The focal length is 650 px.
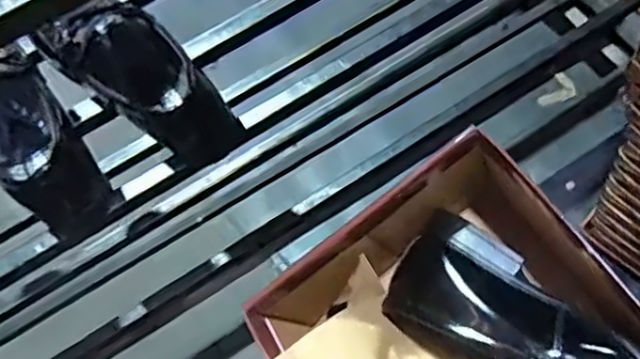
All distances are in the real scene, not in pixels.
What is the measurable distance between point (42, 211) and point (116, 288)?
745 millimetres

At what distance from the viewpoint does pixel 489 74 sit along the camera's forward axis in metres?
1.305

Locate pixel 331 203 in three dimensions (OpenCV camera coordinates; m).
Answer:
(0.021, 0.035, 0.922)

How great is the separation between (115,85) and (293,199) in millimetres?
706

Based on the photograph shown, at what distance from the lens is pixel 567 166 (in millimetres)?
1197

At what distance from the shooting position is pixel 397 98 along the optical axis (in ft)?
3.831

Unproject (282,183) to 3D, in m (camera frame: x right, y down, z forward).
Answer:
(-0.064, 0.012, 1.301)

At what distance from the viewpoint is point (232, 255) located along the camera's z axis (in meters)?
0.858

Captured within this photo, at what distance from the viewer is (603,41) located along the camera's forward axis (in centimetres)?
118.3

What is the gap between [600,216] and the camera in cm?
102.6

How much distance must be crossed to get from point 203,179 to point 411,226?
1.720ft

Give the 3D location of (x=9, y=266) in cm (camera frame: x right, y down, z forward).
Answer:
(-27.8, 8.4, 65.9)

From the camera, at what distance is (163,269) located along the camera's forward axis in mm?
1373

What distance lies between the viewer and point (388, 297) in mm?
472

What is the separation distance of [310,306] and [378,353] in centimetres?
12.7

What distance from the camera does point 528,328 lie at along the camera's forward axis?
1.319 ft

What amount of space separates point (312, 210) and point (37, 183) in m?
0.358

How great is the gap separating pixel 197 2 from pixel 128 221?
74.1cm
